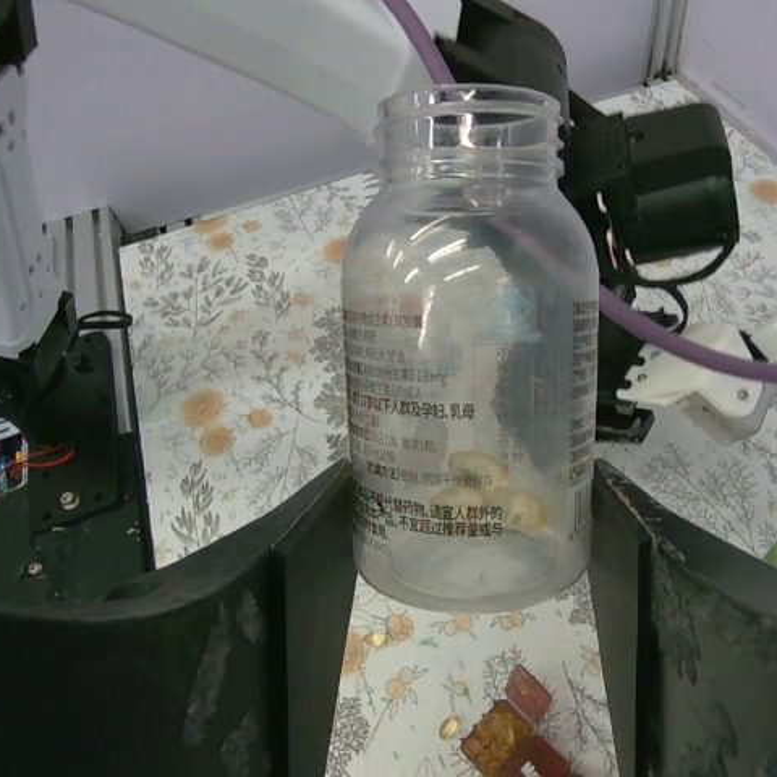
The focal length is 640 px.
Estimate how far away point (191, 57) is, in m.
0.646
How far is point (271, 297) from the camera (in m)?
0.627
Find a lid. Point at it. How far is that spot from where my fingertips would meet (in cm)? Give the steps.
Where the fingertips would meet: at (468, 478), depth ≈ 14.9 cm
Lid: at (525, 692), depth ≈ 37.1 cm
Ahead = object depth − fingertip depth = 37.1 − 14.9 = 22.2 cm
Right of the fingertips ≈ 3.1 cm
Down from the fingertips ≈ 15.5 cm
Total distance = √(ahead² + right² + down²) = √(22.2² + 3.1² + 15.5²) = 27.3 cm
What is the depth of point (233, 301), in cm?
62.8
